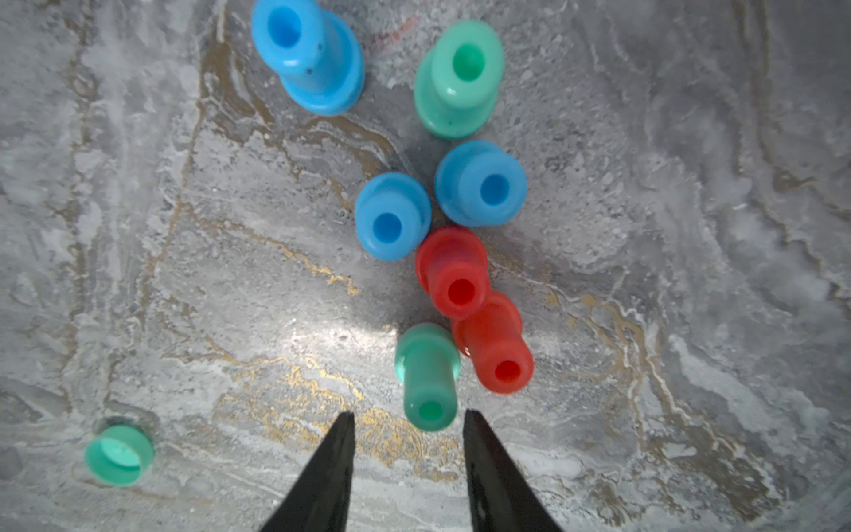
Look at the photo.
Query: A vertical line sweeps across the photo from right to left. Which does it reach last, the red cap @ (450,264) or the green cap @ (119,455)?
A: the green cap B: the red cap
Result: A
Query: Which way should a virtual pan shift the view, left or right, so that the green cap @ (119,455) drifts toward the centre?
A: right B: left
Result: B
